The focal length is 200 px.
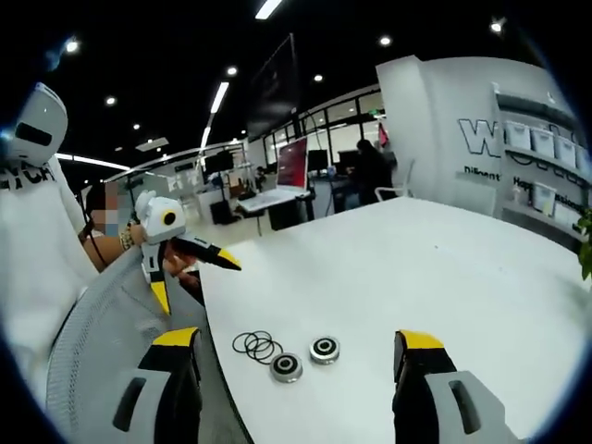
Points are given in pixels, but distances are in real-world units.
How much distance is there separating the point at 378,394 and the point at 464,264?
396 mm

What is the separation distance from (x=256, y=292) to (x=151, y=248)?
0.226 metres

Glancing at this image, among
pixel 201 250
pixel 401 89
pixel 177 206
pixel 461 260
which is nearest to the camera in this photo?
pixel 177 206

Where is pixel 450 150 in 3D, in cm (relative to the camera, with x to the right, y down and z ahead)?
(165.5, -93.0, 148.9)

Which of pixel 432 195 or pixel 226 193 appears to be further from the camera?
pixel 226 193

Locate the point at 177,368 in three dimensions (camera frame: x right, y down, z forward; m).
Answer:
(-0.072, 0.079, 0.080)

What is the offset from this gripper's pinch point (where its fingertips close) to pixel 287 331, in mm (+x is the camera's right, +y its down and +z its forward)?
(-22, 90, 158)

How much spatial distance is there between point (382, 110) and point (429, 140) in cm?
129.6

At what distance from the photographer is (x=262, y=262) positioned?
510 millimetres

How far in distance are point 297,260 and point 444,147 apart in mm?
2160

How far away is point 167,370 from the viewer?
7.5 centimetres

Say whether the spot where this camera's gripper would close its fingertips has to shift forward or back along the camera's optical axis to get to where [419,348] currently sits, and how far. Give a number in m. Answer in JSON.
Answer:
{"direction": "back", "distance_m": 0.032}

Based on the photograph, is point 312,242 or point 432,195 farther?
point 432,195

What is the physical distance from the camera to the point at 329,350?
0.730ft

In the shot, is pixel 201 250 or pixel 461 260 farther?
pixel 461 260

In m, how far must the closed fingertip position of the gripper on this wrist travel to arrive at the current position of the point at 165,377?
0.098

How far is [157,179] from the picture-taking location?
3985mm

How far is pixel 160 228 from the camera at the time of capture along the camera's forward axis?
254mm

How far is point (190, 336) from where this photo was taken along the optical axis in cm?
11.9

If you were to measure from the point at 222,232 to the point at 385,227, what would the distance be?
2775 mm

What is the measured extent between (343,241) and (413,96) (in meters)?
2.286

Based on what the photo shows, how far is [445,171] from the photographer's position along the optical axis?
5.236ft

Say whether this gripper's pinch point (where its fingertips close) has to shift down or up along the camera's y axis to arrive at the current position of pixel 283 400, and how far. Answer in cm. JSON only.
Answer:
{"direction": "down", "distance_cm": 13.5}

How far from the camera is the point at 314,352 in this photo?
0.733 feet

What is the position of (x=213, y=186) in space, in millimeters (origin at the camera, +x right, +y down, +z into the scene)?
(-1685, -981, 3531)

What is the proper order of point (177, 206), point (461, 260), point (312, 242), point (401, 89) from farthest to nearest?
1. point (401, 89)
2. point (312, 242)
3. point (461, 260)
4. point (177, 206)

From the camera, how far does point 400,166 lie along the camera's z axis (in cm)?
201.3
